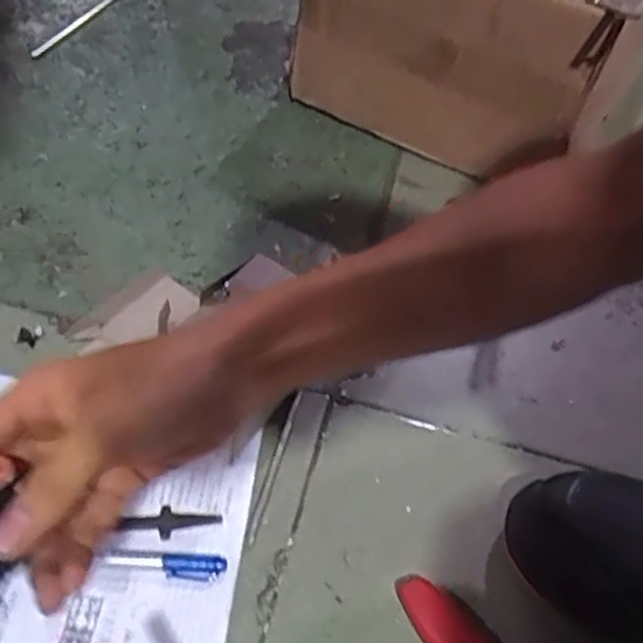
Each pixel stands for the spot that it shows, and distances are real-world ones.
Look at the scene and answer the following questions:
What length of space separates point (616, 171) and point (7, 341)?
437mm

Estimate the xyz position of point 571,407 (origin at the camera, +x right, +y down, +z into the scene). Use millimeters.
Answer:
(190, 65, 576)

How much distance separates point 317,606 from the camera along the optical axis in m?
0.462

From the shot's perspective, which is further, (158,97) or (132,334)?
(158,97)

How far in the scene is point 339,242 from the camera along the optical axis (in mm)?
663

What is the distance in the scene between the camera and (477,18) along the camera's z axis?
1.986 feet

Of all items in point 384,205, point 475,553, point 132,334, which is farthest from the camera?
point 384,205

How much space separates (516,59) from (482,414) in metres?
0.300

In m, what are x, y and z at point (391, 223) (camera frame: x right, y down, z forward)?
(0.064, -0.092, 0.680)

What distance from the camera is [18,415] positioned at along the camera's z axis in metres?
0.298

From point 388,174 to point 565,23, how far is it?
205 mm

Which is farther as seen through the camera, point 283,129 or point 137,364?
point 283,129

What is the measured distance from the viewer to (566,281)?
37.9 centimetres

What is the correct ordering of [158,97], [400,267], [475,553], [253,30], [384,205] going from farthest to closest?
[253,30] → [158,97] → [384,205] → [475,553] → [400,267]

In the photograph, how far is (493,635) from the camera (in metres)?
0.462

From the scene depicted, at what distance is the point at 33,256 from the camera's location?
0.606m

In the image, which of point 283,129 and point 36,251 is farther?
point 283,129

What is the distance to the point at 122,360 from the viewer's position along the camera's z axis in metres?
0.311

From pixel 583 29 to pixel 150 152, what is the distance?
407 millimetres

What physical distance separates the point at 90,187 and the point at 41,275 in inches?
4.65

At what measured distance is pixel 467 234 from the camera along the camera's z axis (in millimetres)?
368

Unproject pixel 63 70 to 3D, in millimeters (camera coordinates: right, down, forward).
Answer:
(-289, -282, 778)

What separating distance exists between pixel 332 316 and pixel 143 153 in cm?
44.5
